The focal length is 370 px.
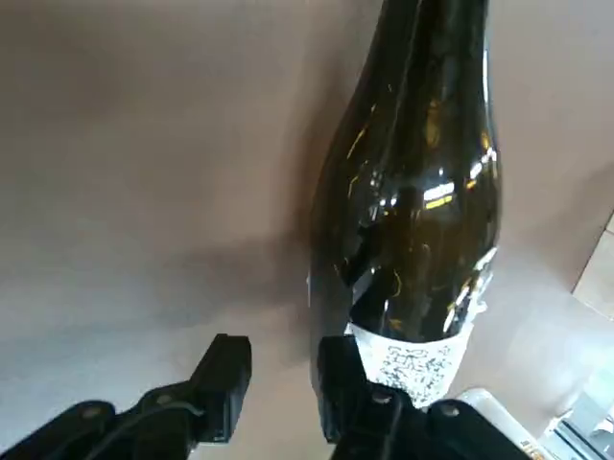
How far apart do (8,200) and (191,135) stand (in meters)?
0.069

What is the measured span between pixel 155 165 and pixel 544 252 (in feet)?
1.188

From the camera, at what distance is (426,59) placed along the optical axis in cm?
11.9

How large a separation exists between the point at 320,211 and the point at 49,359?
5.73 inches

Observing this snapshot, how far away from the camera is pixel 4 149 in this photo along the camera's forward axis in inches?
4.92

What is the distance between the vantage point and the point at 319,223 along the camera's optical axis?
0.156 metres

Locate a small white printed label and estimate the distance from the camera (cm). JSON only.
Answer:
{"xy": [416, 364], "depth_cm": 16.4}

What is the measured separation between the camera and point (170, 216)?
16.5 cm

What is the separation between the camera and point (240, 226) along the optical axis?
18.4 centimetres

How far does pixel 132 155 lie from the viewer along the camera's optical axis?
145 mm

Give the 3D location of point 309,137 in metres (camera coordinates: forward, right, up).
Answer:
(0.177, 0.000, 0.046)

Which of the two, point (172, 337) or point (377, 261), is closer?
point (377, 261)

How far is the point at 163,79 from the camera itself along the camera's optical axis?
136 millimetres

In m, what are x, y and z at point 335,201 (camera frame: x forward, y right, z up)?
(0.146, 0.010, 0.013)

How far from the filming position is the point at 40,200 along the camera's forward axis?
138 millimetres

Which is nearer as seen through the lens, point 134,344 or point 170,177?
point 170,177

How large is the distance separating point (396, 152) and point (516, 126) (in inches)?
6.40
